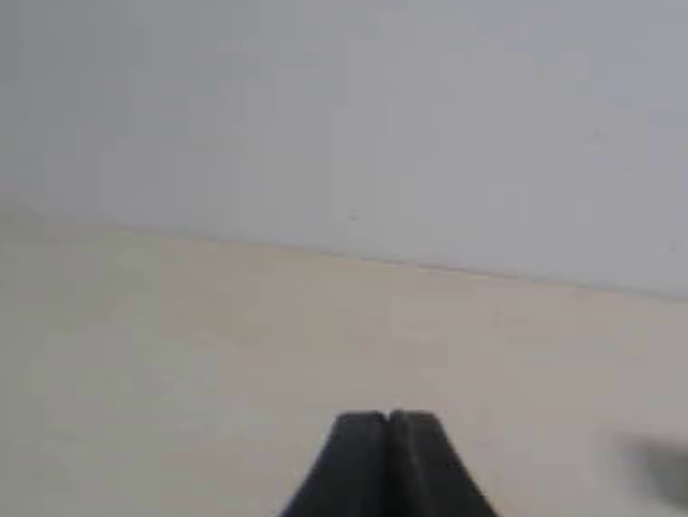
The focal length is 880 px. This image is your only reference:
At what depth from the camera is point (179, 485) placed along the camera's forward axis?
438 mm

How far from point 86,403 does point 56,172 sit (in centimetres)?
24.3

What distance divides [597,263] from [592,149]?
0.095 m

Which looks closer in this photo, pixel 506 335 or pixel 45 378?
pixel 45 378

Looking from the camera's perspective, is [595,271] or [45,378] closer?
[45,378]

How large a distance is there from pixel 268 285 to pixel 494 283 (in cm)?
17.5

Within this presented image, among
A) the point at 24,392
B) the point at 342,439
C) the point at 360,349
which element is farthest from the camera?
the point at 360,349

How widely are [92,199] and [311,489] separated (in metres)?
0.619

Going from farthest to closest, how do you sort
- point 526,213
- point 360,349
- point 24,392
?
point 526,213
point 360,349
point 24,392

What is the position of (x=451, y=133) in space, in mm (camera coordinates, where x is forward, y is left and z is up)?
(631, -78, 91)

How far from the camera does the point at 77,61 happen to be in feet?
2.065

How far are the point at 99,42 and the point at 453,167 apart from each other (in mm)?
265

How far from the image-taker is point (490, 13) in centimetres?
58.9

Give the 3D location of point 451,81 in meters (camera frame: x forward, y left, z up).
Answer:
(0.613, -0.075, 0.125)

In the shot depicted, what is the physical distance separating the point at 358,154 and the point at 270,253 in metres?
0.105

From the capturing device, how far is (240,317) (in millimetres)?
589

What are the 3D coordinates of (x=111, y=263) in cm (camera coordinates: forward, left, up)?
(63.8, 16.5, -0.4)

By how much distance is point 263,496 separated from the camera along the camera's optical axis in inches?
17.17

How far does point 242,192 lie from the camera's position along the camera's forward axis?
2.186 ft

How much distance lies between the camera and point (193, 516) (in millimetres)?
420

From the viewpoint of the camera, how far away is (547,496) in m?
0.456

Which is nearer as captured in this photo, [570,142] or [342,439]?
[342,439]

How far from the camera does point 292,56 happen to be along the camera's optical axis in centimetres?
61.4
